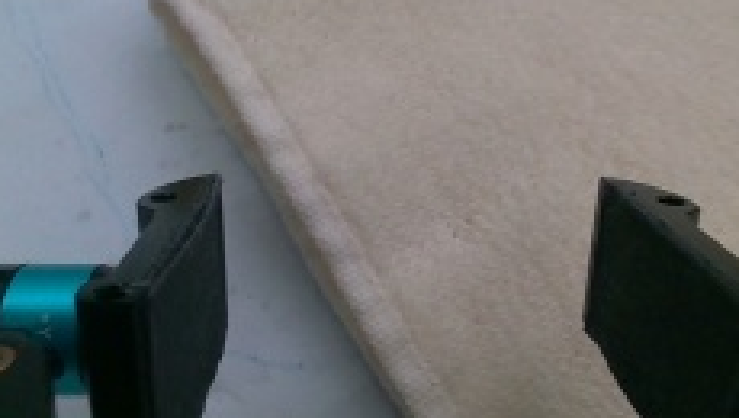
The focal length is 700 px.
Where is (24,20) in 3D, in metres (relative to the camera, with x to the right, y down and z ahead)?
(-0.079, -0.043, 0.155)

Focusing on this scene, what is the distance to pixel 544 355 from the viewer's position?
12.0 centimetres

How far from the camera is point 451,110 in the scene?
141 mm

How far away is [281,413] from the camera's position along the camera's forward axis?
0.399ft

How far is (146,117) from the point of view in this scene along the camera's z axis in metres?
0.146

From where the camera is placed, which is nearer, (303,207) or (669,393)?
(669,393)

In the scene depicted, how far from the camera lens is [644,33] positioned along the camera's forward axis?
0.512ft

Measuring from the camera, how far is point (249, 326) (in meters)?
0.128

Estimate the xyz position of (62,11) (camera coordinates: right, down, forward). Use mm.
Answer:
(-71, -46, 158)

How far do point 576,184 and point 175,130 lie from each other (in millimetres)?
81

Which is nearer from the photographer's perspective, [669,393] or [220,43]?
[669,393]

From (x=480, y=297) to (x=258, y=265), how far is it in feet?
0.138

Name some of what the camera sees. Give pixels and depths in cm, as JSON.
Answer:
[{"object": "hem", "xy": [335, 229], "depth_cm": 12.9}]

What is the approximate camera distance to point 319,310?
13.1 centimetres

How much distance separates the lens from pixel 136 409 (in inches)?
2.72

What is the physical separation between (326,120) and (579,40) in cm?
6.0

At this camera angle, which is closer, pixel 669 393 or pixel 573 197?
pixel 669 393

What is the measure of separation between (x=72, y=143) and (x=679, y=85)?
0.423 ft
